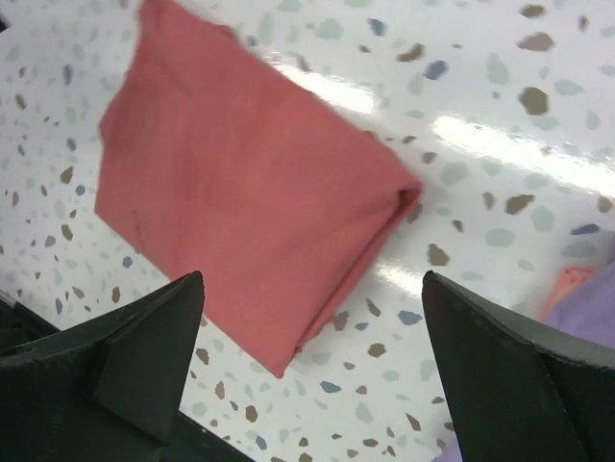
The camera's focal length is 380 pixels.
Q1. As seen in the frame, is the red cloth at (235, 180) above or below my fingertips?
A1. above

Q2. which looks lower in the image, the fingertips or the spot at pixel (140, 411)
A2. the spot at pixel (140, 411)

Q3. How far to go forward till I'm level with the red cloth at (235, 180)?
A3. 15.4 centimeters

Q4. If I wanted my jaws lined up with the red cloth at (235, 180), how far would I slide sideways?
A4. left: 6.4 centimeters

